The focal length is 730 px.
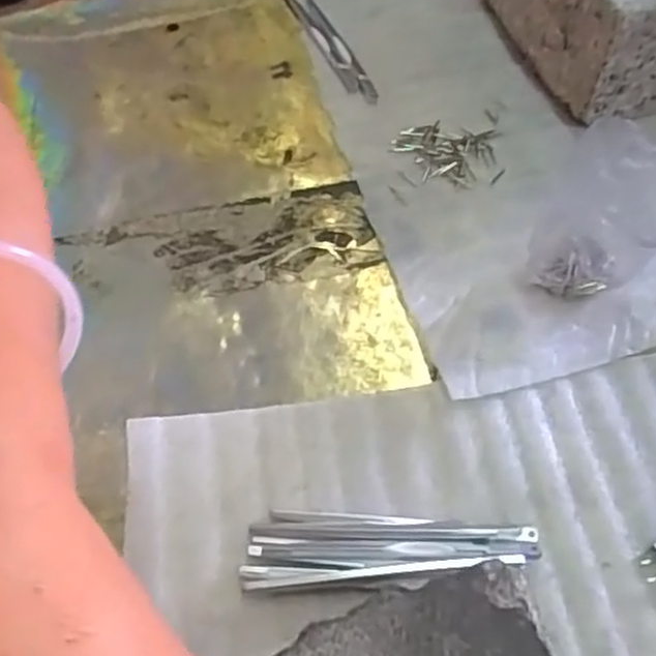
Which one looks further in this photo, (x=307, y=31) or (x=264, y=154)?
(x=307, y=31)

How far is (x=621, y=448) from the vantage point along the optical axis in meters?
0.306

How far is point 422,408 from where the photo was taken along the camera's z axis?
0.316 meters

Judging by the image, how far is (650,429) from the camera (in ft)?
1.014

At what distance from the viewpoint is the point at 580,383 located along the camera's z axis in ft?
1.054

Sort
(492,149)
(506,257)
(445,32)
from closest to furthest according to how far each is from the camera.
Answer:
(506,257)
(492,149)
(445,32)

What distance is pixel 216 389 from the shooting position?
1.067ft

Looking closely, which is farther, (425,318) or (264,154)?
(264,154)

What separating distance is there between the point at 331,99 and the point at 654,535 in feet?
0.919

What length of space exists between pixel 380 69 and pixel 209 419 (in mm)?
236

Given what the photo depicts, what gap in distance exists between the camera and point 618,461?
0.303m

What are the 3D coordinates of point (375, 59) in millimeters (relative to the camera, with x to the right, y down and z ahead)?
(28, -163, 429)

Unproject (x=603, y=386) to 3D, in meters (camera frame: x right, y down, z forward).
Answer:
(0.121, 0.026, 0.320)

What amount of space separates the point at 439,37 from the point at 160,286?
23.4cm

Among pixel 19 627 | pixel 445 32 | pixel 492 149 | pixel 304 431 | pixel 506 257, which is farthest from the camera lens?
pixel 445 32

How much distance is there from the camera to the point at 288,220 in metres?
0.373

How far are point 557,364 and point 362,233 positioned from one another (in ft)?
0.375

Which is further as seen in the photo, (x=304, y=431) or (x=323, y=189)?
(x=323, y=189)

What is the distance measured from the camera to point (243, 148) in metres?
0.398

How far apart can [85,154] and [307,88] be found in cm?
13.3

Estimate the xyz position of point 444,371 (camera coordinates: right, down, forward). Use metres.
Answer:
(0.051, 0.019, 0.321)

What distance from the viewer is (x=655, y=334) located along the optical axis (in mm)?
329

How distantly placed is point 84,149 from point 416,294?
203 millimetres
